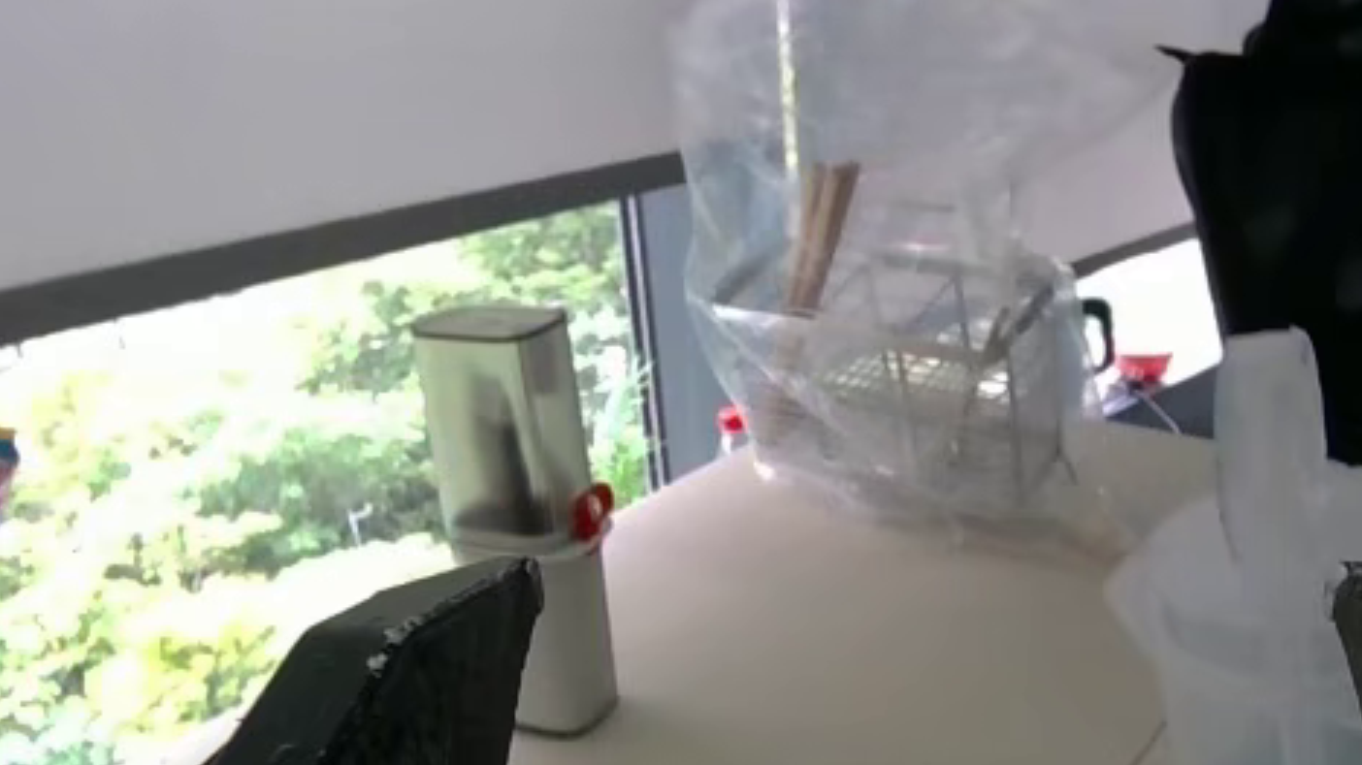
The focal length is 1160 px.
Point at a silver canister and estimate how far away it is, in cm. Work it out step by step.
Pixel: (510, 452)
Edges: (486, 307), (555, 735)
Size in the image = √((555 - 486)² + (735 - 307)²) = 434 px
Real size ≈ 19.7 cm
Distance = focal length × real size / size in the image = 1160 × 19.7 / 434 = 52.7 cm
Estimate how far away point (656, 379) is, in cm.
120.2
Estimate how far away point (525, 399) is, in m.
0.489
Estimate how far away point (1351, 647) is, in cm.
10.0
